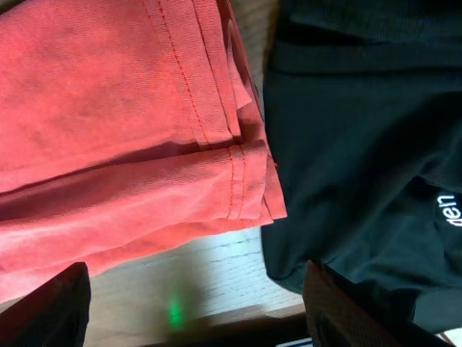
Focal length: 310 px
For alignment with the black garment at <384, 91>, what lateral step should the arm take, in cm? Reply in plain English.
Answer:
The sideways correction needed to align the end effector with the black garment at <384, 91> is 9.0 centimetres right.
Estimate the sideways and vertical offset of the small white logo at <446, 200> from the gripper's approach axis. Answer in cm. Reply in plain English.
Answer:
The in-plane displacement from the gripper axis to the small white logo at <446, 200> amounts to 14.9 centimetres right and 2.1 centimetres down.
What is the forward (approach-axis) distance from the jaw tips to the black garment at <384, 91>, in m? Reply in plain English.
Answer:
Along where the gripper points, the separation between its tips and the black garment at <384, 91> is 0.079 metres.
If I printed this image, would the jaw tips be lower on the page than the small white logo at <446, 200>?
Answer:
Yes.
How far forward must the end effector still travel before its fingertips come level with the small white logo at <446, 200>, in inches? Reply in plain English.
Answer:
Depth-wise, along the approach, the small white logo at <446, 200> lies in front of the fingers by 3.5 inches.
